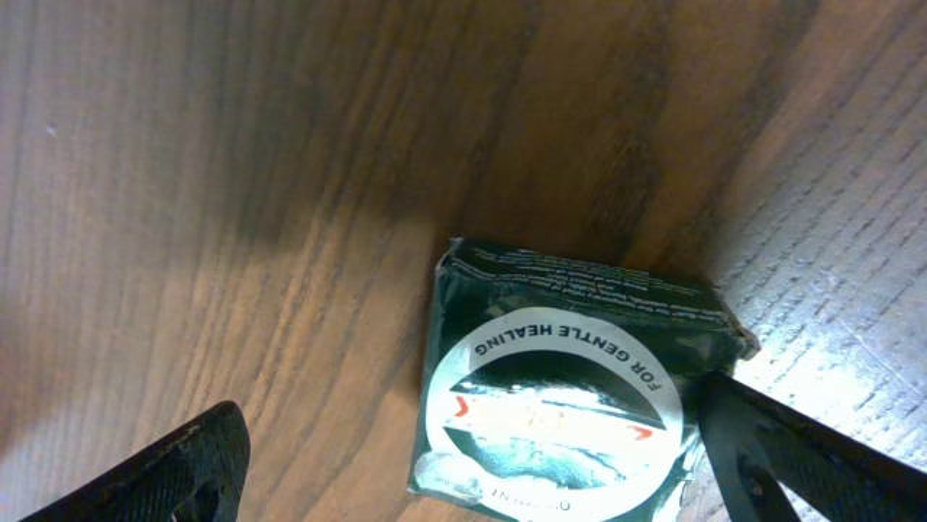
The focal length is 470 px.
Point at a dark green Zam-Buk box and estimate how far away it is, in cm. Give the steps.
Pixel: (577, 345)
Endpoints: (425, 366), (695, 419)
Apparent span = √((695 − 425)² + (419 − 366)²) = 275 px
Real span ≈ 5.8 cm
Distance from the camera = focal length × real span / apparent span = 470 × 5.8 / 275 = 9.9 cm
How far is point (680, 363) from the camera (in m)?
0.094
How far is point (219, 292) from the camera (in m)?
0.151
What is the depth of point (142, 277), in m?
0.160
